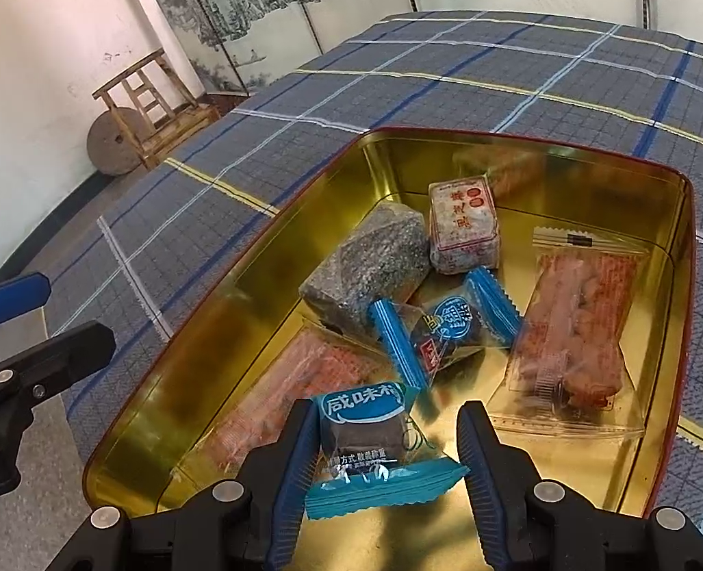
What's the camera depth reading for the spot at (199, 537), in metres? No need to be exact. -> 0.06 meters
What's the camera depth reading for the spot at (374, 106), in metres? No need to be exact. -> 0.37 meters
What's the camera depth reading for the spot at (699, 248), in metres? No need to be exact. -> 0.16 meters
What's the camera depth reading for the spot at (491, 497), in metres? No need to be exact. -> 0.07 meters
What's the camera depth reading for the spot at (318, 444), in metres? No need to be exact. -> 0.11 meters
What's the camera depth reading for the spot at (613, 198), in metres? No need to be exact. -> 0.17 meters
